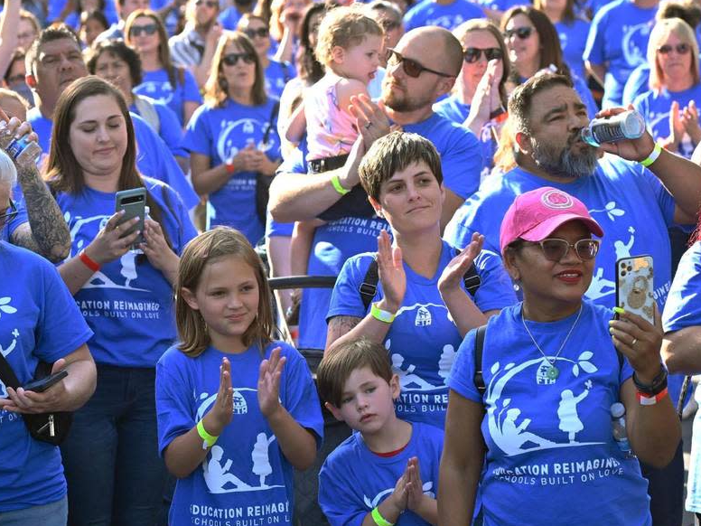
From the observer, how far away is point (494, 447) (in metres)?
3.78

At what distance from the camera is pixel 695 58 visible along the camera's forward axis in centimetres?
863

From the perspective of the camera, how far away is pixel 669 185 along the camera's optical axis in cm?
499

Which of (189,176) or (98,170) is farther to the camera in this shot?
(189,176)

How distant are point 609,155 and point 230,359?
1710 mm

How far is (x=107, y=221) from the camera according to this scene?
5021 millimetres

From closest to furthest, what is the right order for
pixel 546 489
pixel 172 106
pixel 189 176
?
pixel 546 489 < pixel 189 176 < pixel 172 106

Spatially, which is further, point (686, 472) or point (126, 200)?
point (686, 472)

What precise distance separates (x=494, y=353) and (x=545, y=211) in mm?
414

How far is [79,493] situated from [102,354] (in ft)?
1.67

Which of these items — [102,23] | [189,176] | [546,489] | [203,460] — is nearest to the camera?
[546,489]

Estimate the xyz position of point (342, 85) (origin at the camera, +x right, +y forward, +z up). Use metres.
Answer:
(-0.03, 6.06, 0.78)

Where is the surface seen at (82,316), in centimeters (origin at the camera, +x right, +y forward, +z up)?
(-89, 458, -18)

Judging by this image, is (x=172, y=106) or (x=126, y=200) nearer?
(x=126, y=200)

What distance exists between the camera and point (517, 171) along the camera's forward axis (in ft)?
16.7

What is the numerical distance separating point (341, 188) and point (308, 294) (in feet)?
1.79

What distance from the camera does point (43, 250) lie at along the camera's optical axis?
4.86 m

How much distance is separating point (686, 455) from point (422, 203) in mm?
3448

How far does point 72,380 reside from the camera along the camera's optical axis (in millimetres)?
4359

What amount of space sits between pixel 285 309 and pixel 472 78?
172 centimetres

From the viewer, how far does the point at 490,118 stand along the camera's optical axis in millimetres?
7139

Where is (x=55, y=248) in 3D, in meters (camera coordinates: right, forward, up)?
(-1.04, 4.85, 0.05)

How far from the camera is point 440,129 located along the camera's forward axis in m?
5.77
